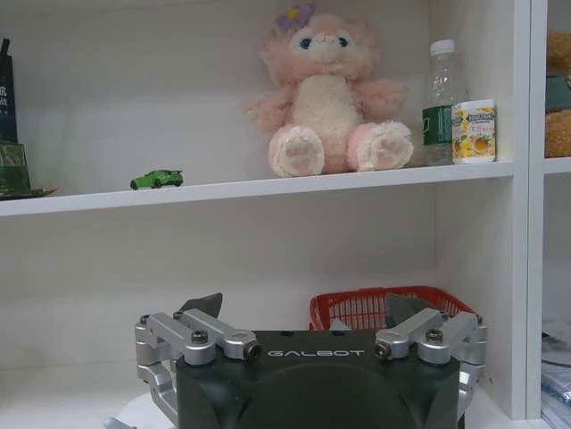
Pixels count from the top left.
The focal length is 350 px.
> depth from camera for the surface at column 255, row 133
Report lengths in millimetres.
It's roughly 652 millimeters from the lens.
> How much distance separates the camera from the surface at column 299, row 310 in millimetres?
The camera is 697 millimeters from the surface at column 299, row 310.
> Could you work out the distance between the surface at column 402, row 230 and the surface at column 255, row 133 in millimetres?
Looks like 334 millimeters.
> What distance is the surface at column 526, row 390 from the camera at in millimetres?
465 millimeters.
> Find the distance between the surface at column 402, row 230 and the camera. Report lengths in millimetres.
I'd say 677 millimeters.
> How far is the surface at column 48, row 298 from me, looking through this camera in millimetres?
Roughly 697 millimeters from the viewpoint.
